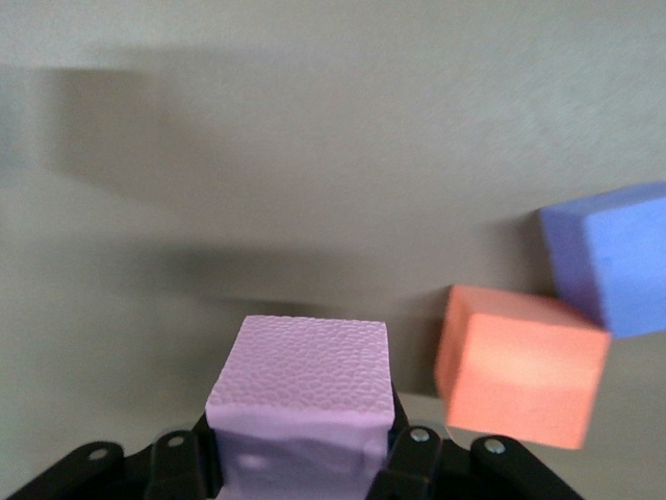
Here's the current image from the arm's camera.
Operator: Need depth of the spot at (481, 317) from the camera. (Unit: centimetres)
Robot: The depth is 18.4 centimetres.
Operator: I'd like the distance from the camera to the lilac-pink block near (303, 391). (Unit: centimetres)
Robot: Roughly 12.4 centimetres.
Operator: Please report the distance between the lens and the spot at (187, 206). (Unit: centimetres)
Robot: The camera is 25.6 centimetres from the spot at (187, 206).
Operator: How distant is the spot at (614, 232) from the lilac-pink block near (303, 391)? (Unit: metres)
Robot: Estimated: 0.148 metres.
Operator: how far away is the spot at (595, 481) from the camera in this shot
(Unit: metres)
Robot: 0.250 metres or so.
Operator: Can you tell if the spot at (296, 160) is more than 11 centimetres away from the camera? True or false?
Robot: True.
